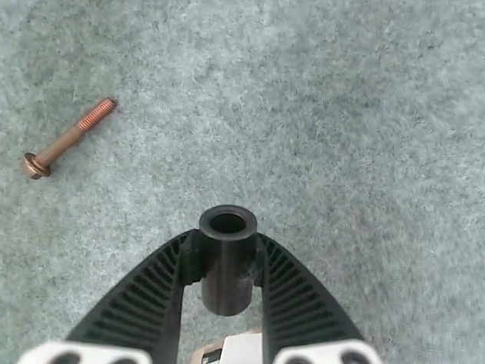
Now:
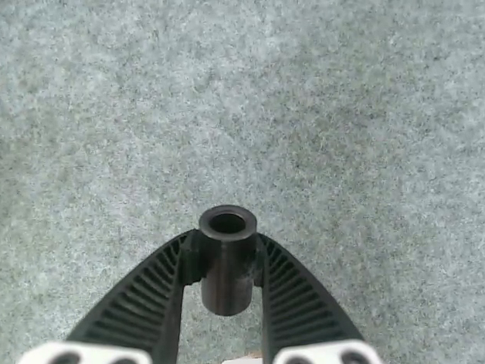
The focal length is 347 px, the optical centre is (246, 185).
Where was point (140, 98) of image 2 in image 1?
[142, 89]
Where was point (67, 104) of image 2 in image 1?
[71, 96]
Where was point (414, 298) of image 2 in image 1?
[403, 277]
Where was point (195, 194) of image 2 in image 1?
[198, 181]
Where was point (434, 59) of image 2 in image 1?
[428, 48]
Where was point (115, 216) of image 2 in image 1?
[121, 203]
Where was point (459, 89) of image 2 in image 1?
[451, 77]
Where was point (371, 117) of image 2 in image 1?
[366, 105]
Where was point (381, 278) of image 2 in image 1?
[373, 259]
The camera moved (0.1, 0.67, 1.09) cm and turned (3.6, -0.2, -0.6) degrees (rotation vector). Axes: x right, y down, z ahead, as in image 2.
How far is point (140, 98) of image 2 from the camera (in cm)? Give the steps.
Match in image 1: (142, 89)
Lens distortion: small
With the camera's turn undone = (142, 89) rotated by (-3.6, 0.2, 0.6) degrees = (146, 111)
Parallax in y = 111 − 98 = 13 px
Pixels from centre = 111 − 185 = -74 px
Depth = (focal length × move down − pixels from centre × move ahead) ÷ parallax = (347 × 0.67 − (-74) × 1.09) ÷ 13 = (232.49 − (-80.66)) ÷ 13 = 313.15 ÷ 13 = 24.1 cm
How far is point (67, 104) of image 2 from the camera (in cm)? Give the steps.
Match in image 1: (71, 96)
Lens distortion: small
With the camera's turn undone = (71, 96) rotated by (-3.6, 0.2, 0.6) degrees = (76, 117)
Parallax in y = 117 − 104 = 13 px
Pixels from centre = 117 − 185 = -68 px
Depth = (focal length × move down − pixels from centre × move ahead) ÷ parallax = (347 × 0.67 − (-68) × 1.09) ÷ 13 = (232.49 − (-74.12)) ÷ 13 = 306.61 ÷ 13 = 23.6 cm
